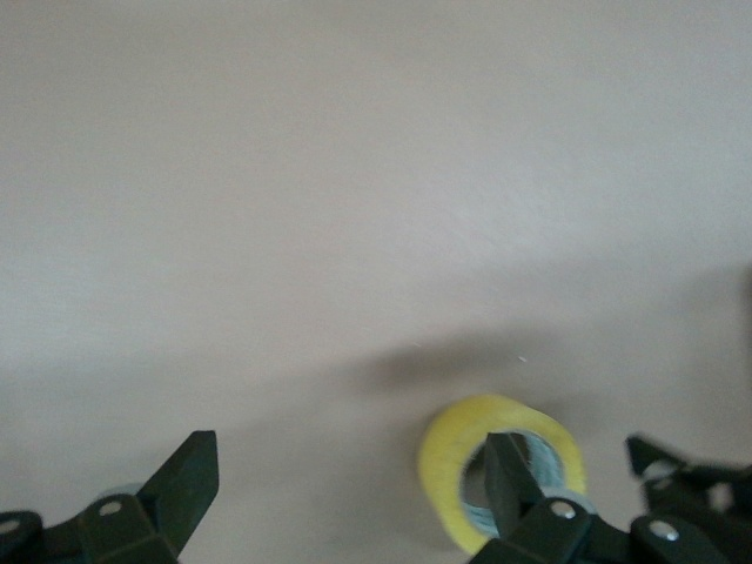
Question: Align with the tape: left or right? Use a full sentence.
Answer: The side of the gripper that the tape is on is the right.

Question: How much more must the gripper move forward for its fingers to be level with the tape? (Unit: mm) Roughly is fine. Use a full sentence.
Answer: To be level with the tape, the gripper must still advance 148 millimetres.

